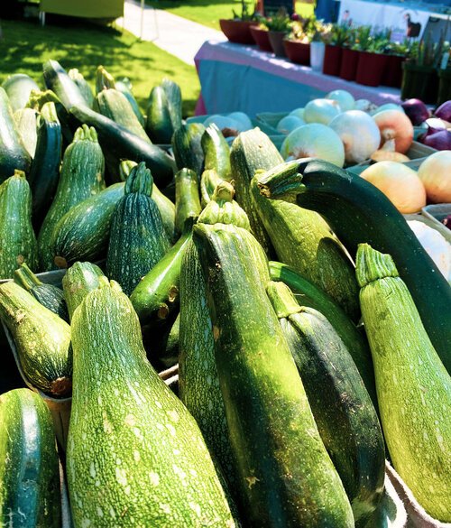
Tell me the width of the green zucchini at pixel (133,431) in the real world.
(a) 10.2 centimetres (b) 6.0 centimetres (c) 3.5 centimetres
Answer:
a
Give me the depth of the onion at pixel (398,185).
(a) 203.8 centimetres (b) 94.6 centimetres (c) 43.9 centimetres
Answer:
b
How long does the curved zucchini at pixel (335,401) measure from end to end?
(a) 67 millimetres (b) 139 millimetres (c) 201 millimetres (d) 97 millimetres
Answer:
c
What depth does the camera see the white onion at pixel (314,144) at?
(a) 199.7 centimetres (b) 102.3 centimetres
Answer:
b
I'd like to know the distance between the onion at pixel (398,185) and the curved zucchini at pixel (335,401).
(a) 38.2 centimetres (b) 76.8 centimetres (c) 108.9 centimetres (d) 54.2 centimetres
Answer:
a
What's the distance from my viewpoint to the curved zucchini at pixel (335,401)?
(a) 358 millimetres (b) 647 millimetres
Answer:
b
